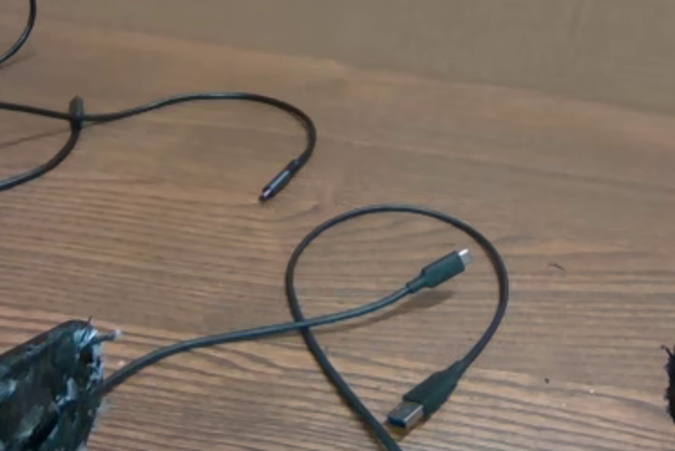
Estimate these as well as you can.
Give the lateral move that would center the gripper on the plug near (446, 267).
To line the gripper up with the plug near (446, 267), it needs to move 3.1 cm right.

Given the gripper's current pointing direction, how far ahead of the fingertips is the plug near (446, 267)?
Along the tool axis, the plug near (446, 267) sits beyond the tool tip by 20.7 cm.

